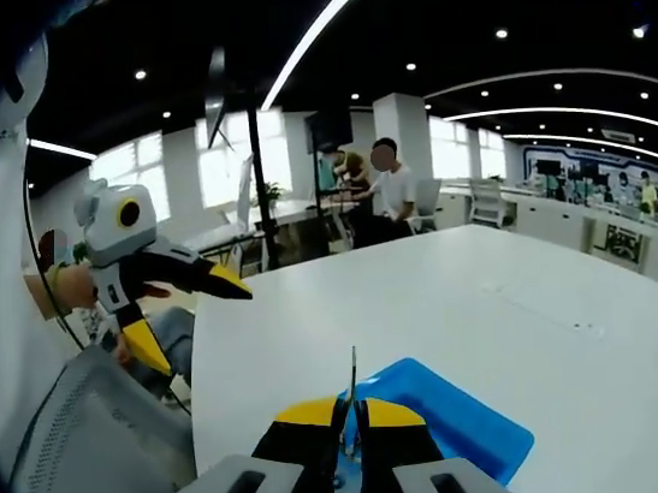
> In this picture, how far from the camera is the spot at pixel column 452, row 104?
402.1 centimeters
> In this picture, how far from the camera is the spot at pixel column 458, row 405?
17.9 centimeters
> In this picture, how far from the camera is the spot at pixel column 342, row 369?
31.2 centimeters
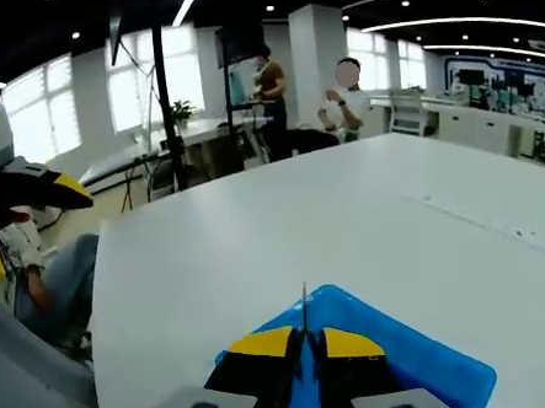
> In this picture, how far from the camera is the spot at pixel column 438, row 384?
13.2 centimeters
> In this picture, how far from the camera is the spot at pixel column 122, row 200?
313.9 centimeters
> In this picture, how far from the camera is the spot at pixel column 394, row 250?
32.6 centimeters
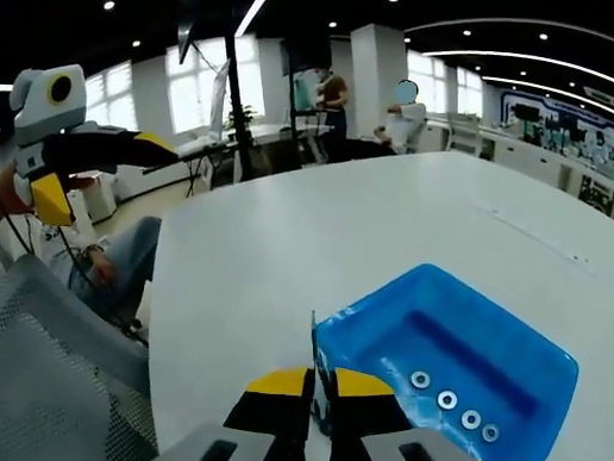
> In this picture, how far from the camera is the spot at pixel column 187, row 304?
25.4 centimeters
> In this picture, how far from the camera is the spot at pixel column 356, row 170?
67.4 centimeters
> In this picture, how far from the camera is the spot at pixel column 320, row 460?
11.0 centimeters
